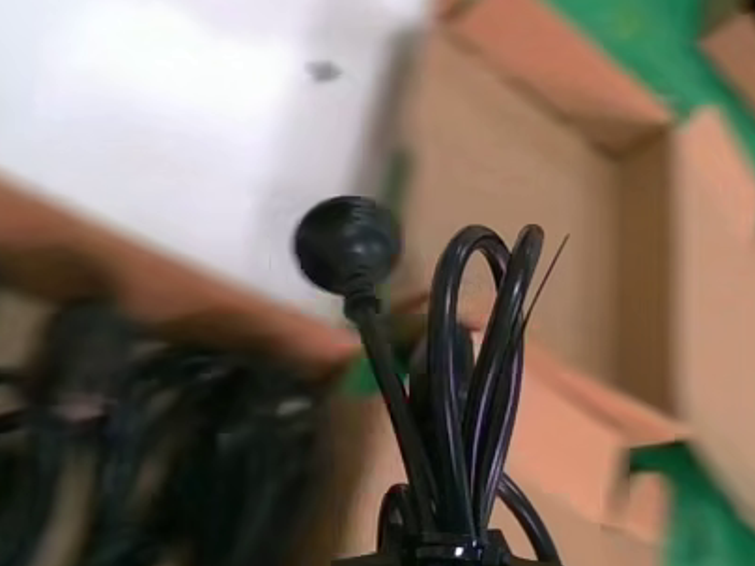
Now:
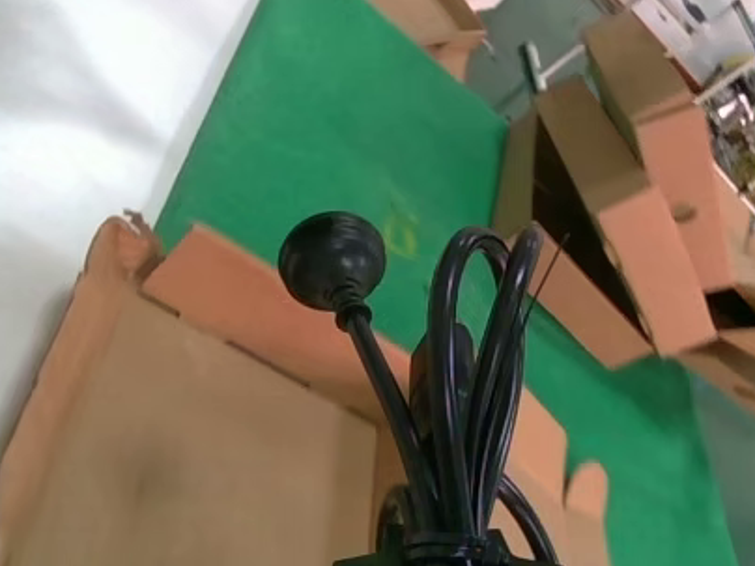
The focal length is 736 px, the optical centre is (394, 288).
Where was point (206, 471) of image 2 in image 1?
[503, 167]
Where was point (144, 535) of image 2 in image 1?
[471, 199]
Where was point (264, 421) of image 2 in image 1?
[537, 142]
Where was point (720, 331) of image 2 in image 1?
out of view
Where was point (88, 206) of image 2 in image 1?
out of view
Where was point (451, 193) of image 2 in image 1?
out of view
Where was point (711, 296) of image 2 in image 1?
out of view
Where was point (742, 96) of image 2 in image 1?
out of view
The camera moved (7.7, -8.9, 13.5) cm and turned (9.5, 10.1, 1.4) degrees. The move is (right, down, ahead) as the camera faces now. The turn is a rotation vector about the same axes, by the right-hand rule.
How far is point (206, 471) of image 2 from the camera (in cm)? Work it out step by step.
Match in image 1: (503, 167)
Lens distortion: small
Corrected for the turn = (503, 167) rotated by (-9.5, -10.1, -1.4) degrees = (370, 290)
Disparity in y = 290 - 471 = -181 px
Pixels from centre = 290 - 288 = 2 px
Depth = (focal length · move down - pixels from centre · move ahead) / disparity = (736 · (-8.9) - 2 · 13.5) / (-181) = (-6550.4 - 27) / (-181) = -6577.4 / (-181) = 36.3 cm
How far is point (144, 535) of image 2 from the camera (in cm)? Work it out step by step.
Match in image 1: (471, 199)
Lens distortion: small
Corrected for the turn = (471, 199) rotated by (-9.5, -10.1, -1.4) degrees = (340, 322)
Disparity in y = 322 - 535 = -213 px
Pixels from centre = 322 - 288 = 34 px
Depth = (focal length · move down - pixels from centre · move ahead) / disparity = (736 · (-8.9) - 34 · 13.5) / (-213) = (-6550.4 - 459) / (-213) = -7009.4 / (-213) = 32.9 cm
